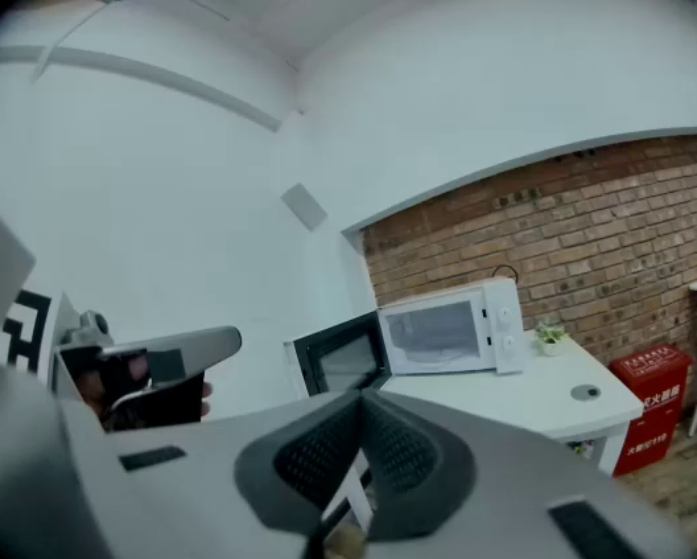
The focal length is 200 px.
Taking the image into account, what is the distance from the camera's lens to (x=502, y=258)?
698 millimetres

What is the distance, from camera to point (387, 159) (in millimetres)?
822

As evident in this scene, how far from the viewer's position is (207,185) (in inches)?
26.53

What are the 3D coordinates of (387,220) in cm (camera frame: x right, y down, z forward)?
(20.0, -31.1, 100.6)

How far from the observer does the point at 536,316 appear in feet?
2.002

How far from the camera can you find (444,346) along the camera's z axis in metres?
0.618

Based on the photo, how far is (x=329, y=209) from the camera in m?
0.984

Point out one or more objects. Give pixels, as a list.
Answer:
- microwave (448, 328)

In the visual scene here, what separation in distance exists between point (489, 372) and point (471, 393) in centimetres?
10.8

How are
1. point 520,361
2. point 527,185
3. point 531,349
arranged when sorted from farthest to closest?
point 527,185 > point 531,349 > point 520,361

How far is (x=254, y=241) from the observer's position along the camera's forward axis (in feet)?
2.552

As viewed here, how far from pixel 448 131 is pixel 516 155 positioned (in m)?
0.286

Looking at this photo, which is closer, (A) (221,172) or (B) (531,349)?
(B) (531,349)

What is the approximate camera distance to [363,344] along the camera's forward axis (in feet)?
1.876

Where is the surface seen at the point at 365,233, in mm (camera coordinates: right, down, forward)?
(90, -257, 1089)

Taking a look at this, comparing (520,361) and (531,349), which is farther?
(531,349)

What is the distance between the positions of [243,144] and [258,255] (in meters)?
0.610

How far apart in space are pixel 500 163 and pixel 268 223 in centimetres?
97.3
